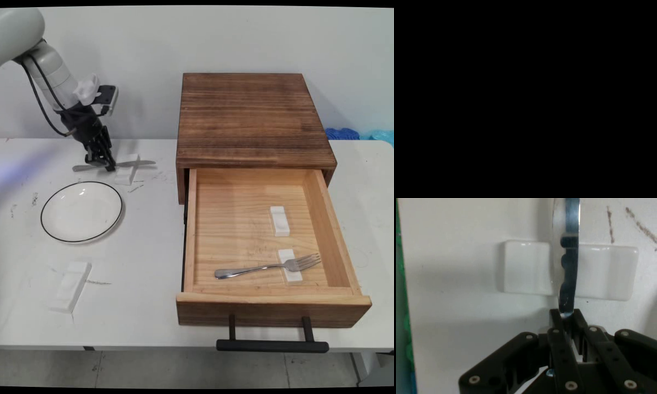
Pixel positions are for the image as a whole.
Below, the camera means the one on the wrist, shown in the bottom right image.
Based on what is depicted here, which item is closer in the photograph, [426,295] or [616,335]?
[616,335]

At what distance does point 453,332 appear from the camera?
8.55 inches

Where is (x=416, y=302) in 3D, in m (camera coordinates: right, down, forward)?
(-0.095, 0.006, 0.216)

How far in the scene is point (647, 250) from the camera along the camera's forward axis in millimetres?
204

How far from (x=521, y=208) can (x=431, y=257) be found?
8.6 cm

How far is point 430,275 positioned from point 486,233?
0.060 meters

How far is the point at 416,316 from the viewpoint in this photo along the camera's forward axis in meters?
0.217

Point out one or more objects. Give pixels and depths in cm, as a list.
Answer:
- knife (569, 259): 18.0 cm

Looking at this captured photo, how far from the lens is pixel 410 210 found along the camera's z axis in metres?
0.208

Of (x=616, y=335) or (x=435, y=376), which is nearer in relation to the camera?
(x=616, y=335)

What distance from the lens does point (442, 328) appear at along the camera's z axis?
0.217 m

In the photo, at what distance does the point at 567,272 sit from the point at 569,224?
1.32 inches

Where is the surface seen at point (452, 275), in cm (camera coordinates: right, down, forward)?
(-6.3, -1.7, 21.2)

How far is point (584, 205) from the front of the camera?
8.00 inches

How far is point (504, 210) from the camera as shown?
20.5 cm

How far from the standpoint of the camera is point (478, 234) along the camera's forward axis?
208 mm

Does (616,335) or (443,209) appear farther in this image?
(443,209)

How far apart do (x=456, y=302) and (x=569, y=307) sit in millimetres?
97
